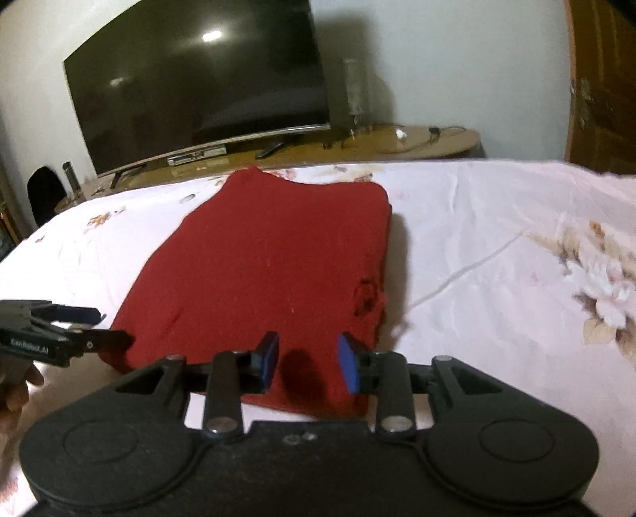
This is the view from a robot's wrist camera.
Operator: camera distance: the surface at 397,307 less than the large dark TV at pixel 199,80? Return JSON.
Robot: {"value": true}
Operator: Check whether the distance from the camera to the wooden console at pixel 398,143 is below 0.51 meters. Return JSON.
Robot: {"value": false}
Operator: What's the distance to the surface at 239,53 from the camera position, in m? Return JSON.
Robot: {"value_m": 0.748}
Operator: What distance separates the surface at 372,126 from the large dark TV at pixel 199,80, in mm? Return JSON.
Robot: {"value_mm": 666}
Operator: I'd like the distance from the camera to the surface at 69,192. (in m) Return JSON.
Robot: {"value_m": 1.419}
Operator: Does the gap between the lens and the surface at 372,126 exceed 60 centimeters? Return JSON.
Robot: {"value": true}
